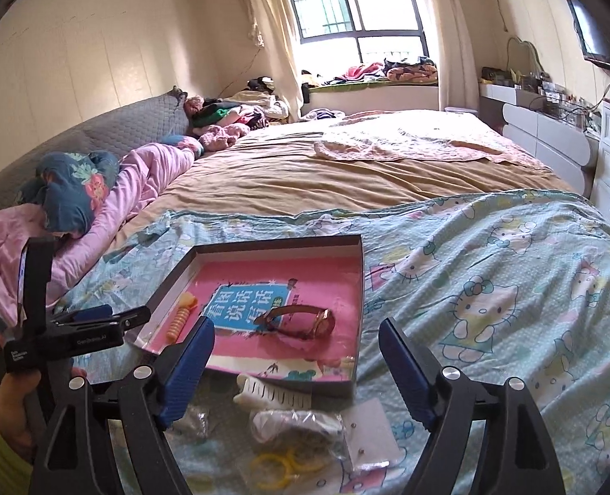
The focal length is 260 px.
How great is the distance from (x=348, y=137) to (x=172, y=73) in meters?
2.113

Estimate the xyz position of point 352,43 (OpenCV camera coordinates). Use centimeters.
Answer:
(62.0, -257.4, 239.8)

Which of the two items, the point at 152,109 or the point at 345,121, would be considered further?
the point at 152,109

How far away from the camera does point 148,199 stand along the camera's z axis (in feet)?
2.971

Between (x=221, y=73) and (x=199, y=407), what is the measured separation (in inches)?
126.09

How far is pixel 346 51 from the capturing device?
8.098 feet

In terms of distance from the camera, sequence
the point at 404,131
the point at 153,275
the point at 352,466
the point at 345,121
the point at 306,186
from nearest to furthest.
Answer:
1. the point at 352,466
2. the point at 153,275
3. the point at 306,186
4. the point at 404,131
5. the point at 345,121

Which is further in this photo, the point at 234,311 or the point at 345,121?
the point at 345,121

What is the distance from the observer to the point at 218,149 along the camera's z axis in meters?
1.448

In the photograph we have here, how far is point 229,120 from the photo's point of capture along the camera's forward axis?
5.858 feet

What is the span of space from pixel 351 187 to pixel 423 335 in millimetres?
418

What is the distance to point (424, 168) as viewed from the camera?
1.964ft

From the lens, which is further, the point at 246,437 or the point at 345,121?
the point at 345,121

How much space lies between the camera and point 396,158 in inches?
26.65

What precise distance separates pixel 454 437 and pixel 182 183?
1.166m

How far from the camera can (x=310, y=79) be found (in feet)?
7.927

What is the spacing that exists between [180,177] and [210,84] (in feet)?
6.461

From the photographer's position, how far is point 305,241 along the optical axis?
15.28 inches

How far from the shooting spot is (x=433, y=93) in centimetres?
204.3

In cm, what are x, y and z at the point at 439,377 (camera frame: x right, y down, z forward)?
(4.7, 4.4, 6.9)

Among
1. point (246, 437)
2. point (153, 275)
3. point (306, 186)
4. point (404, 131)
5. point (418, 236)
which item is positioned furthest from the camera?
point (404, 131)

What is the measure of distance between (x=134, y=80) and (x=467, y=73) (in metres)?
3.099

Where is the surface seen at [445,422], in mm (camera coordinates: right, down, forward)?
(40, 48, 50)
